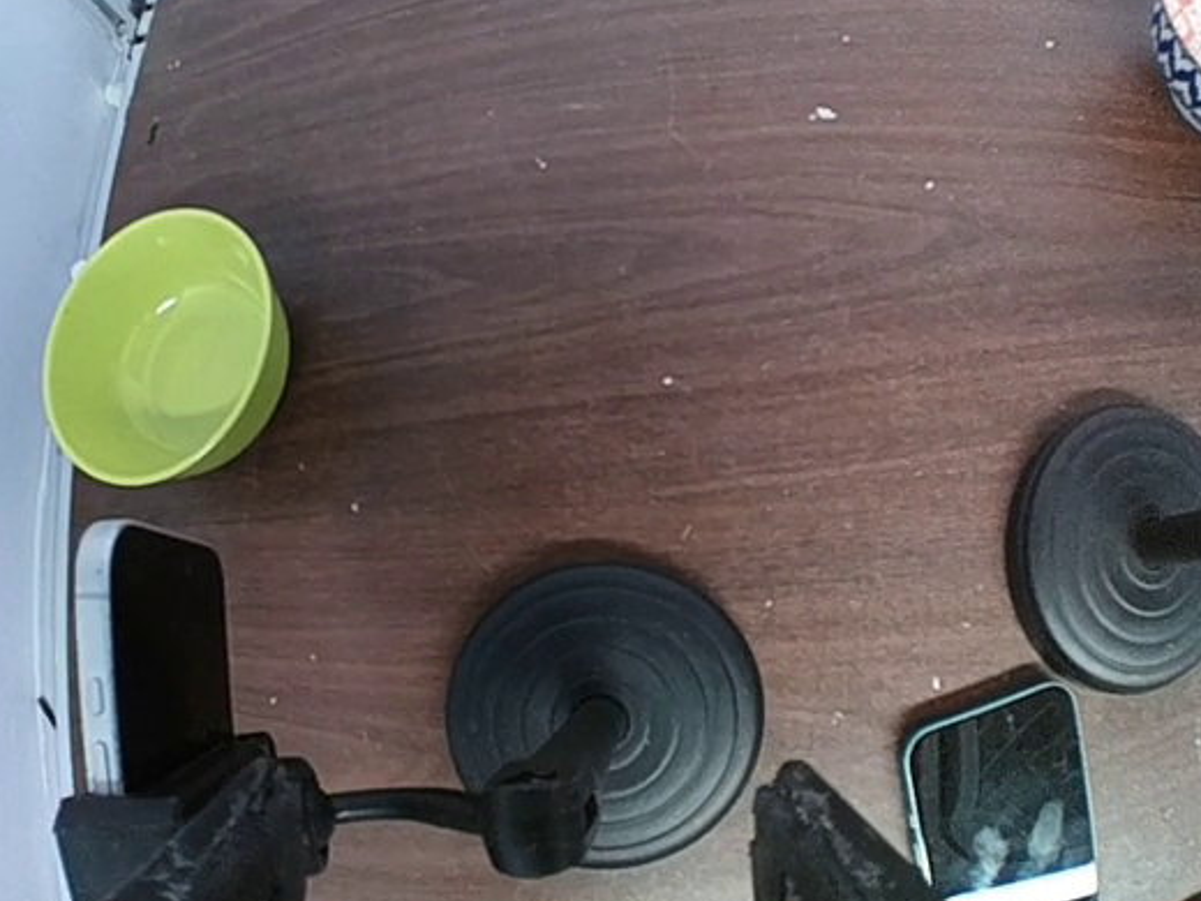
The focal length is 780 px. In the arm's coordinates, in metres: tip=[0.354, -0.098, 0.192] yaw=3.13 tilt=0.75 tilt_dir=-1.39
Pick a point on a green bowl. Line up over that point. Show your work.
Green bowl: pixel (167, 345)
Where the gripper would land: (562, 768)
Offset right in the picture ≈ -0.191 m
Offset up in the picture ≈ 0.144 m
Picture right, in the arm's axes = (cos(yaw), sin(yaw)) = (cos(3.13), sin(3.13)) = (-1.000, 0.012)
Picture up, in the arm's axes = (-sin(yaw), cos(yaw)) = (-0.012, -1.000)
Move = offset right · picture right + offset up · picture up = -0.191 · (-1.000, 0.012) + 0.144 · (-0.012, -1.000) = (0.189, -0.146) m
Goal = tip + move = (0.354, -0.098) + (0.189, -0.146) = (0.543, -0.244) m
Length of the move = √(0.189² + (-0.146)²) = 0.239 m
Lined up before the move (within 0.02 m)? 0.239 ≥ 0.02, so no
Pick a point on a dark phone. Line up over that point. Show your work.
Dark phone: pixel (994, 775)
Where the gripper would land: (562, 768)
Offset right in the picture ≈ 0.138 m
Offset up in the picture ≈ -0.036 m
Picture right, in the arm's axes = (cos(yaw), sin(yaw)) = (cos(3.13), sin(3.13)) = (-1.000, 0.012)
Picture up, in the arm's axes = (-sin(yaw), cos(yaw)) = (-0.012, -1.000)
Move = offset right · picture right + offset up · picture up = 0.138 · (-1.000, 0.012) + (-0.036) · (-0.012, -1.000) = (-0.138, 0.038) m
Goal = tip + move = (0.354, -0.098) + (-0.138, 0.038) = (0.216, -0.060) m
Length of the move = √((-0.138)² + 0.038²) = 0.143 m
Lined up before the move (within 0.02 m)? 0.143 ≥ 0.02, so no
